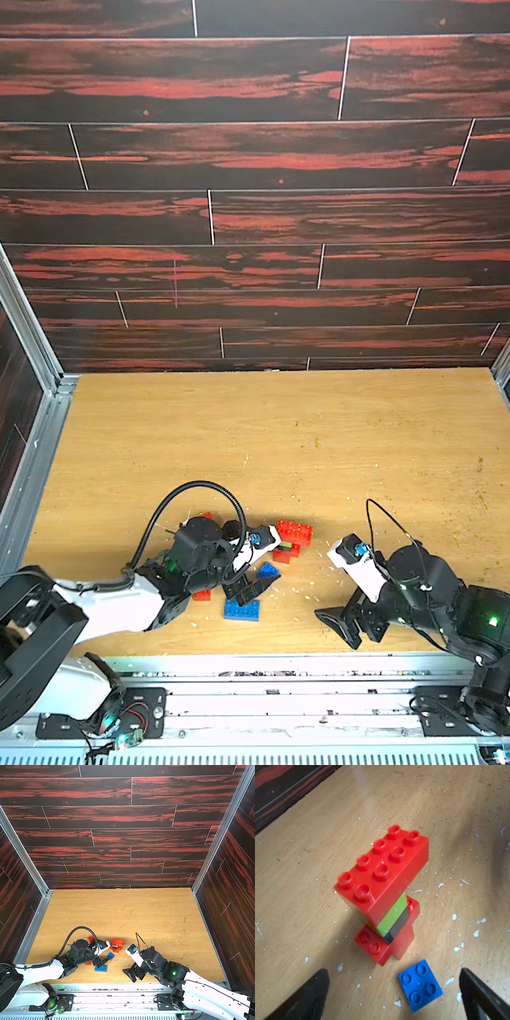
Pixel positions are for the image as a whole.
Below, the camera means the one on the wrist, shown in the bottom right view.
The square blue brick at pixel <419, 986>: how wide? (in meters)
I'd say 0.032 m.
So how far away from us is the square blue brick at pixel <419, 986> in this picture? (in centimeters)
Roughly 13.4 cm.
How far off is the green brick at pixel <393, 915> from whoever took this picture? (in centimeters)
Roughly 10.0 cm from the viewpoint.
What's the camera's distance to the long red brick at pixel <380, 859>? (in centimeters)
It's 9.0 cm away.
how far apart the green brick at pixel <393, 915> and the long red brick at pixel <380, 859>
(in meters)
They're about 0.037 m apart.
